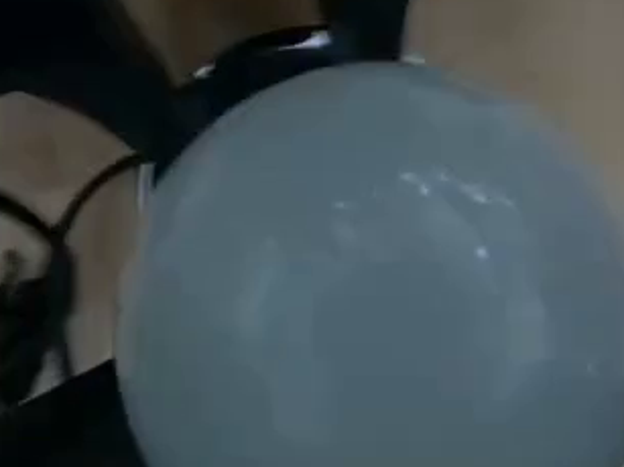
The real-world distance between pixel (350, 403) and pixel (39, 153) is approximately 15.8cm.
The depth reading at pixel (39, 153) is 20.2cm.
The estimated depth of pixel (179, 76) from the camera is 19.8cm.
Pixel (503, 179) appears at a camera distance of 7.9cm.
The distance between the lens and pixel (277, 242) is 7.6cm.
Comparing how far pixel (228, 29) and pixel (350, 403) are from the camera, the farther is pixel (228, 29).
